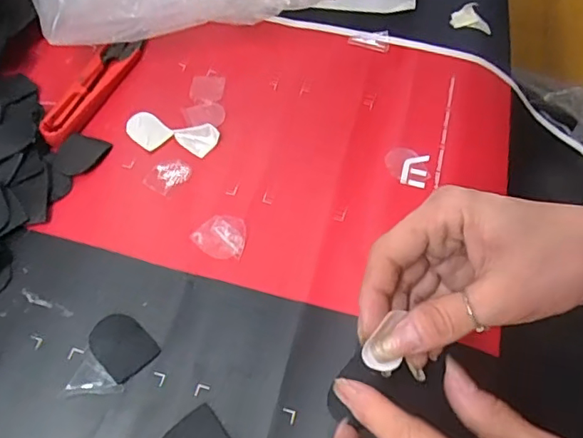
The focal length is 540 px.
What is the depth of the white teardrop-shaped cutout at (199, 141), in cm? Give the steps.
Endpoints: (173, 135), (220, 135)
Actual span ≈ 3.1 cm
Span in the image = 220 − 173 = 47 px
Distance from the camera = focal length × actual span ÷ span in the image = 540 × 3.1 ÷ 47 = 35.6 cm
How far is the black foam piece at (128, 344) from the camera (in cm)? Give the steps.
Endpoints: (100, 320), (141, 369)
Actual span ≈ 3.5 cm
Span in the image = √((141 − 100)² + (369 − 320)²) = 64 px
Distance from the camera = focal length × actual span ÷ span in the image = 540 × 3.5 ÷ 64 = 29.5 cm
